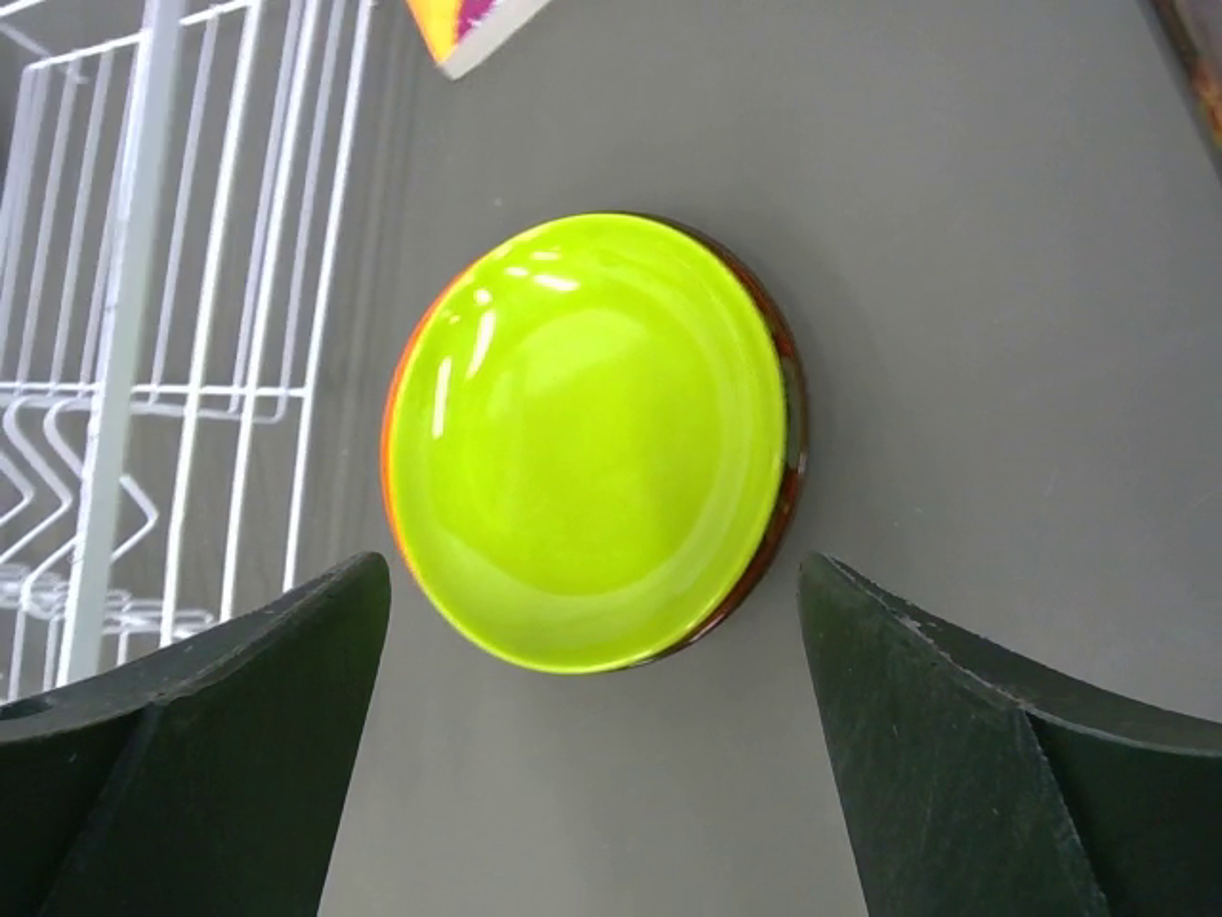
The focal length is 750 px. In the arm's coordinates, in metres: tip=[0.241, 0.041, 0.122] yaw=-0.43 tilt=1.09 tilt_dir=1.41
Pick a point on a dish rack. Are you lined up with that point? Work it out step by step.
Dish rack: at (176, 176)
Where the gripper would land if lowered straight down: (721, 572)
Offset right in the image ~ -0.308 m
Offset up in the image ~ 0.211 m
Image right, in the arm's axes = (cos(yaw), sin(yaw)) = (cos(-0.43), sin(-0.43)) = (0.909, -0.417)
Image up, in the arm's axes = (-sin(yaw), cos(yaw)) = (0.417, 0.909)
Move = offset right * image right + offset up * image up = -0.308 * (0.909, -0.417) + 0.211 * (0.417, 0.909) = (-0.192, 0.320) m
Target = tip + move = (0.241, 0.041) + (-0.192, 0.320) = (0.049, 0.361) m
Distance to move = sqrt((-0.192)**2 + 0.320**2) = 0.373 m
Lined up (within 0.02 m)? 0.373 >= 0.02, so no
